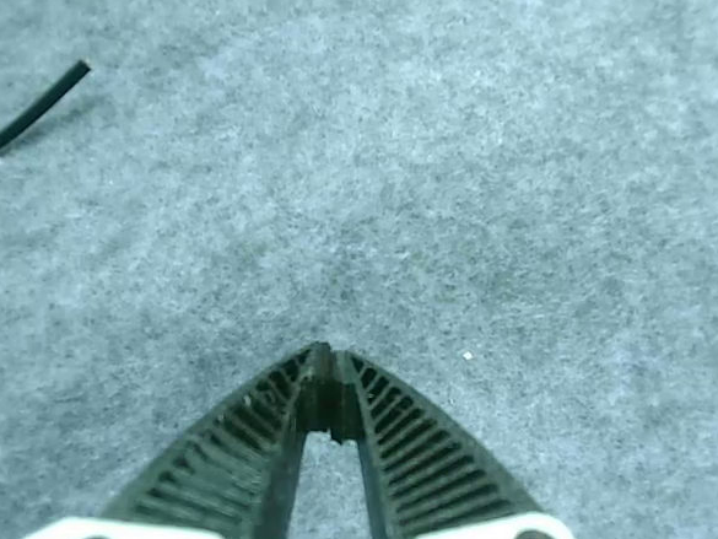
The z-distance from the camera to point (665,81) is 17 cm.
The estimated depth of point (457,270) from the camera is 16 cm.
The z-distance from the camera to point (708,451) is 14 cm.
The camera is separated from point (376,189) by 16 cm.
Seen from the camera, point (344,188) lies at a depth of 16 cm.
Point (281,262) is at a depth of 16 cm.
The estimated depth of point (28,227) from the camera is 16 cm.
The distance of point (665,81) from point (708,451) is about 11 cm.
